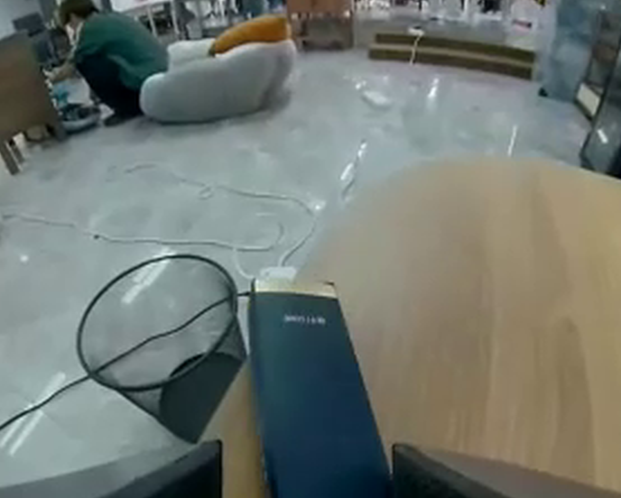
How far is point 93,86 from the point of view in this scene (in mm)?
1776

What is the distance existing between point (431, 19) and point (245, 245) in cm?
415.0

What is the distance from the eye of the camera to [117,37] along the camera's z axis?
164.3cm

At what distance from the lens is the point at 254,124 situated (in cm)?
168.5

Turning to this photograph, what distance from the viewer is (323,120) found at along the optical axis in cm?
167.0

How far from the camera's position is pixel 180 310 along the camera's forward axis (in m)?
0.77

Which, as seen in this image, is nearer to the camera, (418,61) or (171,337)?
(171,337)

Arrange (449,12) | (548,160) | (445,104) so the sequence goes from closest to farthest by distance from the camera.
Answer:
(548,160) → (445,104) → (449,12)

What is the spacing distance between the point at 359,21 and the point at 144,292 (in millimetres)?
3715

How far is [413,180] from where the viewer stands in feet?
0.93

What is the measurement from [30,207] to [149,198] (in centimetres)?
65.4

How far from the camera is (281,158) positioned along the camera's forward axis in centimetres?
135.8

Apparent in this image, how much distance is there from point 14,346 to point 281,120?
4.922 feet

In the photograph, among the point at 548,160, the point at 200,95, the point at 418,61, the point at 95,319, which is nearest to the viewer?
the point at 95,319

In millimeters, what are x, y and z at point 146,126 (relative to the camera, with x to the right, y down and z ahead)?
(-959, -736, 1846)

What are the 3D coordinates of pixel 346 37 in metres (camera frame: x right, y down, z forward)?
(0.373, -2.221, 3.263)

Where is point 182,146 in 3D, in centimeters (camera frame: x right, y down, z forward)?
(-60.8, -49.6, 154.5)

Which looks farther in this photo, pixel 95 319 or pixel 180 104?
pixel 180 104

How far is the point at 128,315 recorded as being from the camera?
2.513 ft

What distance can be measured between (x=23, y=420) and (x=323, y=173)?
116.0 cm

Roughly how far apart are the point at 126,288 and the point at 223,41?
1.31 metres

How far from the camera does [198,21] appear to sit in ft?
12.16

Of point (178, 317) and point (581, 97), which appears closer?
point (178, 317)
